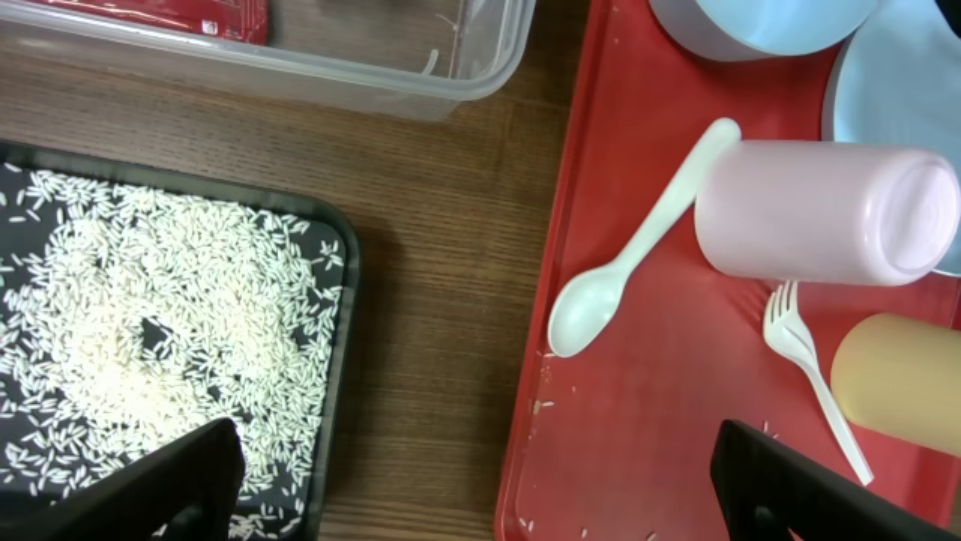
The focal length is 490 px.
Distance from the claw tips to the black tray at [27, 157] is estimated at 244 mm.
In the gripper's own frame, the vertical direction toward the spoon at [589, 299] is down.
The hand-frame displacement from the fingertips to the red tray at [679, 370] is 116 mm to the right, 103 mm down and 158 mm forward.
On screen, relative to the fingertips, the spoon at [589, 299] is higher.
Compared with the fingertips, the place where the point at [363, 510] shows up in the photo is lower.
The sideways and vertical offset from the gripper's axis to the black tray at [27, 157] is 198 mm to the left and 24 mm up.
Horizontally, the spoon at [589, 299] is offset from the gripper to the right.
